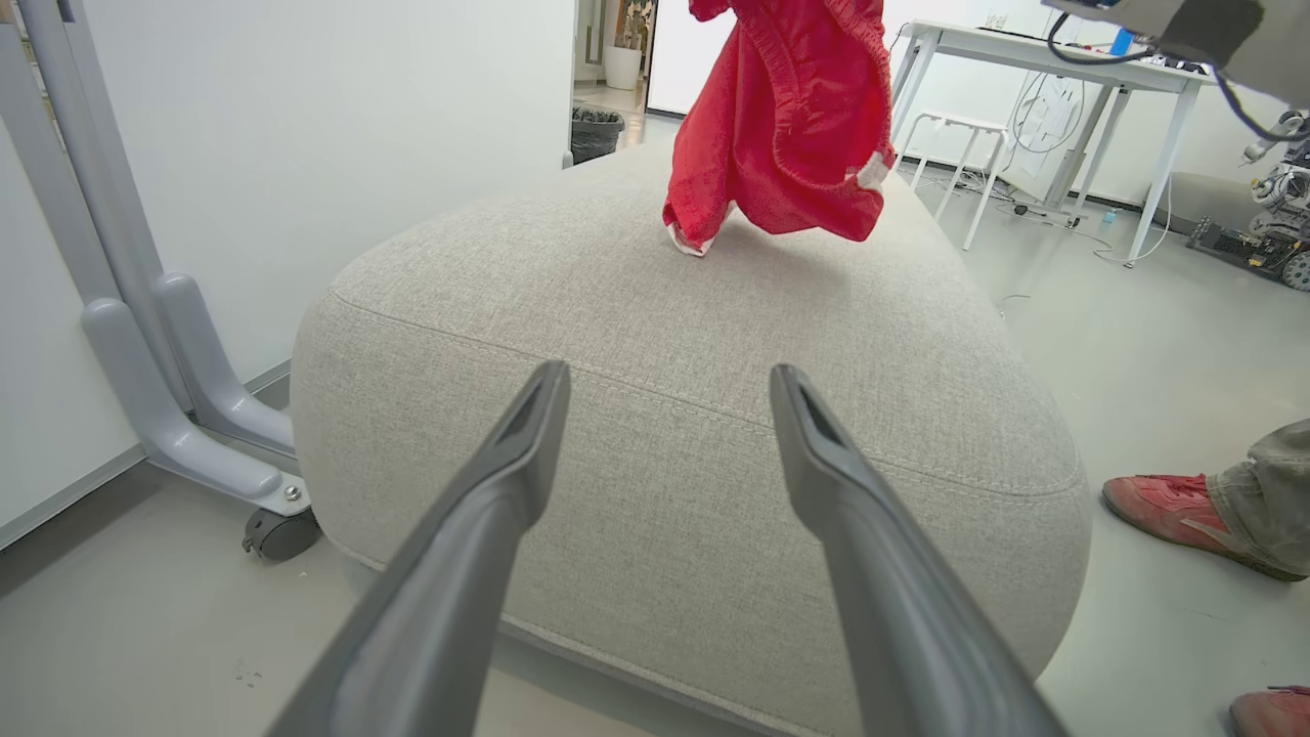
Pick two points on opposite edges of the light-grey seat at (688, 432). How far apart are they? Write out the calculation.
Real span ~ 50.5 cm
Opposite edges: (293, 366), (1095, 501)
Span in pixels = sqrt((1095 - 293)**2 + (501 - 366)**2) = 813 px
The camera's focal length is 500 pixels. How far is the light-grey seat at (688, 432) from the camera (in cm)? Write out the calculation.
Depth = focal length * real span / span in pixels = 500 * 50.5 / 813 = 31.1 cm
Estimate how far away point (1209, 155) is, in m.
2.615
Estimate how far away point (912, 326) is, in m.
0.338
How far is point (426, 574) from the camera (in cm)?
6.1
